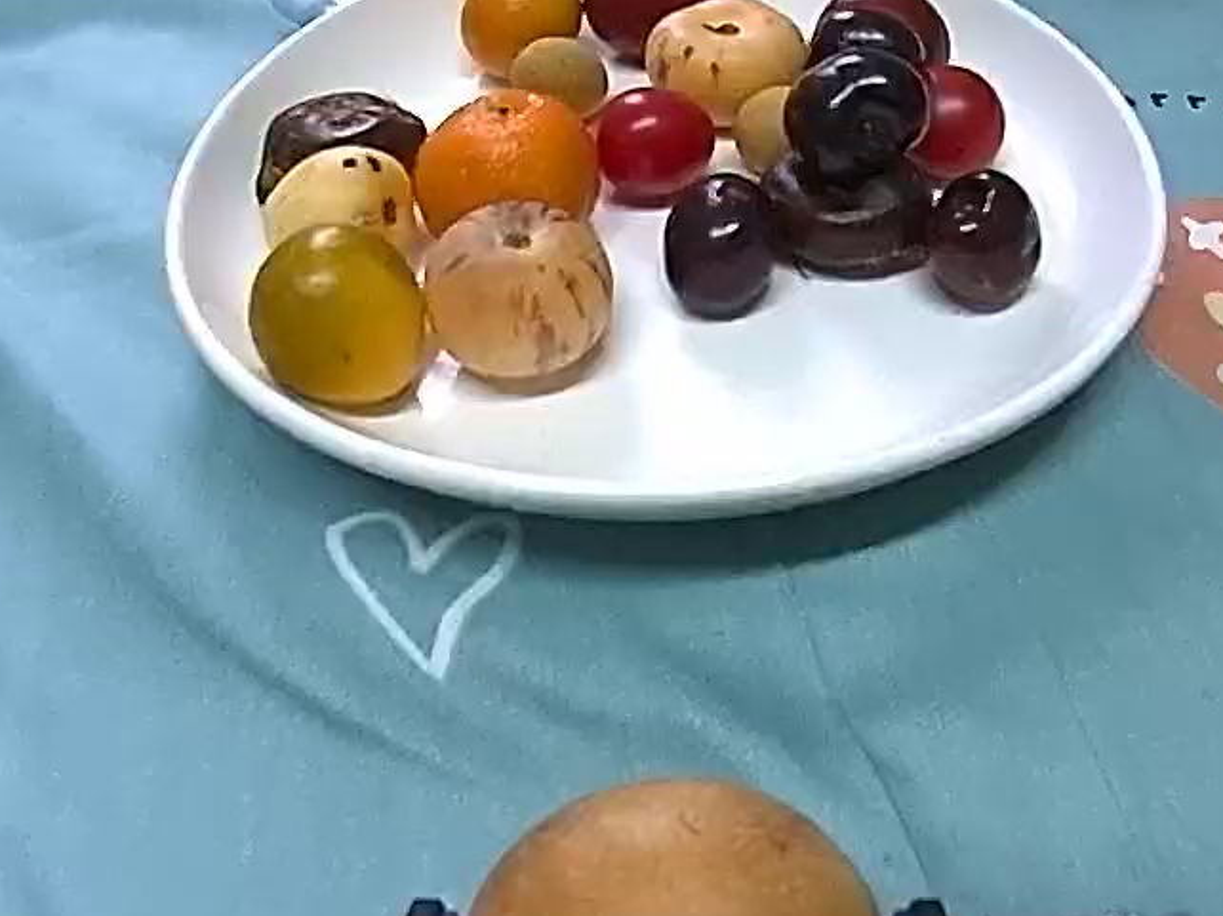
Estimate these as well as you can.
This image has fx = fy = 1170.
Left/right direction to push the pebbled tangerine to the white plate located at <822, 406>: right.
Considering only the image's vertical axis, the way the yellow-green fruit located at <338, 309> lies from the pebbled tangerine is down.
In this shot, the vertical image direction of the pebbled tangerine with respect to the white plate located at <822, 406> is up.
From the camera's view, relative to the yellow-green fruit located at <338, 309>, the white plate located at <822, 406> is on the right.
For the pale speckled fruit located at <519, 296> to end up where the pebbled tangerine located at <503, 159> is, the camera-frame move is 0.3 inches left, 1.6 inches up and 0.9 inches forward.
